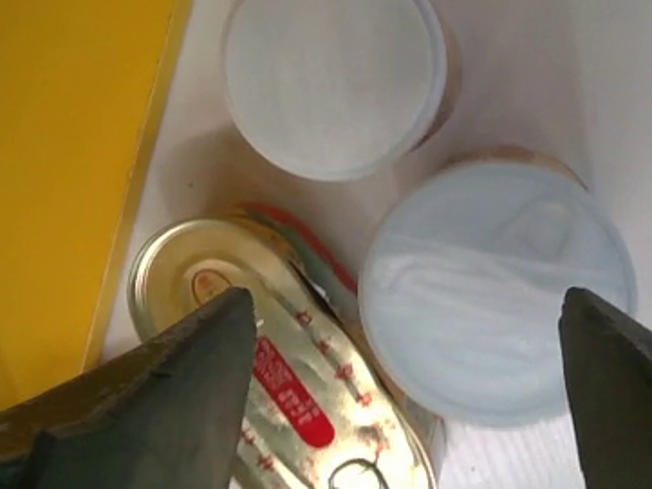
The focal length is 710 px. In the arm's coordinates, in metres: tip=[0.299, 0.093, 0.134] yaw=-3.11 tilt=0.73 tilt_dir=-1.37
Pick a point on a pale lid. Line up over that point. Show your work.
Pale lid: at (474, 262)
Where the gripper would land: (429, 256)
Error right in the image ≈ 0.012 m
Error up in the image ≈ -0.001 m
Image right, in the arm's axes = (cos(yaw), sin(yaw)) = (cos(-3.11), sin(-3.11)) = (-1.000, -0.032)
Image up, in the arm's axes = (-sin(yaw), cos(yaw)) = (0.032, -1.000)
Move = error right × image right + error up × image up = 0.012 × (-1.000, -0.032) + (-0.001) × (0.032, -1.000) = (-0.012, 0.001) m
Target = tip + move = (0.299, 0.093) + (-0.012, 0.001) = (0.287, 0.094) m
Length of the move = √((-0.012)² + 0.001²) = 0.012 m
Lined up before moving (within 0.02 m)? 0.012 < 0.02, so yes
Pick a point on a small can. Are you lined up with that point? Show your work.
Small can: at (333, 461)
Where the gripper would land: (429, 256)
Error right in the image ≈ -0.041 m
Error up in the image ≈ -0.090 m
Image right, in the arm's axes = (cos(yaw), sin(yaw)) = (cos(-3.11), sin(-3.11)) = (-1.000, -0.032)
Image up, in the arm's axes = (-sin(yaw), cos(yaw)) = (0.032, -1.000)
Move = error right × image right + error up × image up = -0.041 × (-1.000, -0.032) + (-0.090) × (0.032, -1.000) = (0.038, 0.091) m
Target = tip + move = (0.299, 0.093) + (0.038, 0.091) = (0.337, 0.184) m
Length of the move = √(0.038² + 0.091²) = 0.099 m
Lined up (within 0.02 m)? 0.099 ≥ 0.02, so no
